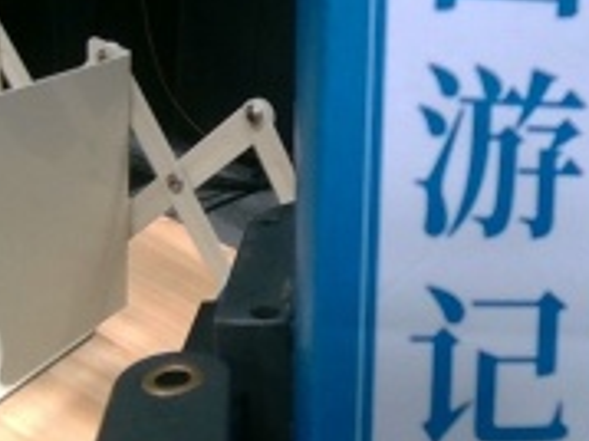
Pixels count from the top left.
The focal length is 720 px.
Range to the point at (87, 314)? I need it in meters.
The depth is 0.348 meters.

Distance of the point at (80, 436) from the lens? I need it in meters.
Depth: 0.328 meters.

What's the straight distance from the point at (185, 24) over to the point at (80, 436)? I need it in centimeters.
Looks like 138.4 centimeters.

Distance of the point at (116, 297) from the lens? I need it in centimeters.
Estimated at 36.4 centimeters.

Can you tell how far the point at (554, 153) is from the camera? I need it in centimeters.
The point at (554, 153) sits about 5.2 centimeters away.

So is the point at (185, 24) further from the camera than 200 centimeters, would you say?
no

